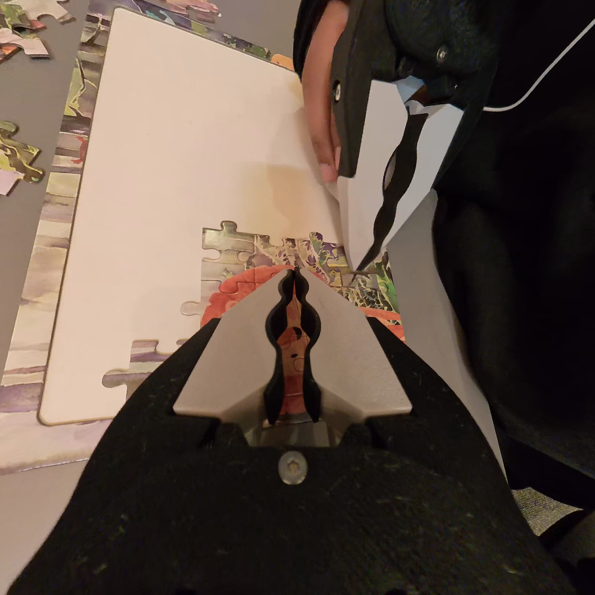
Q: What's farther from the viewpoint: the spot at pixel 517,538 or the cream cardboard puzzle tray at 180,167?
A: Looks like the cream cardboard puzzle tray at 180,167.
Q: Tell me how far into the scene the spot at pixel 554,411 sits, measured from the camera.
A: 15.2 cm, roughly.
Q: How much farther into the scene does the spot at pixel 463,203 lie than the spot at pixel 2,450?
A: 12.5 cm.
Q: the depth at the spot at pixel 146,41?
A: Roughly 17.7 cm.
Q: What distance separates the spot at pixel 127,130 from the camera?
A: Looks like 15.3 cm.
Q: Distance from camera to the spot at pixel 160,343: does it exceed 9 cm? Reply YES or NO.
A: YES
